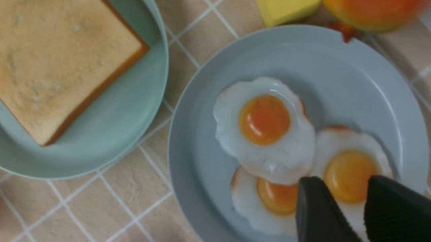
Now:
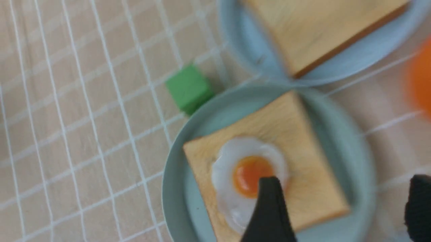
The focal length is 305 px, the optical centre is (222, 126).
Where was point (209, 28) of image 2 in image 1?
out of view
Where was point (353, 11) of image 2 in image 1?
out of view
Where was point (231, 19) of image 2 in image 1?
out of view
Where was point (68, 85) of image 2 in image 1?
out of view
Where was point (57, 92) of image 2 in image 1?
out of view
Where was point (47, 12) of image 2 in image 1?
out of view
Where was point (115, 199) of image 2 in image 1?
out of view
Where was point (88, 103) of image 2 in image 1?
out of view
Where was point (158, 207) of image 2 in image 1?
out of view
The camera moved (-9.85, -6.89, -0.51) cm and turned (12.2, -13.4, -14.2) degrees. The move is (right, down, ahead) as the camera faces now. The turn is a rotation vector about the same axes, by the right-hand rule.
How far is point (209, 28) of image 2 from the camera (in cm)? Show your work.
Same point in image 1: out of view, so can't triangulate
Depth: about 34.0 cm
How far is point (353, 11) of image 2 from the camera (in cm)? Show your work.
Same point in image 1: out of view, so can't triangulate
Depth: about 27.6 cm
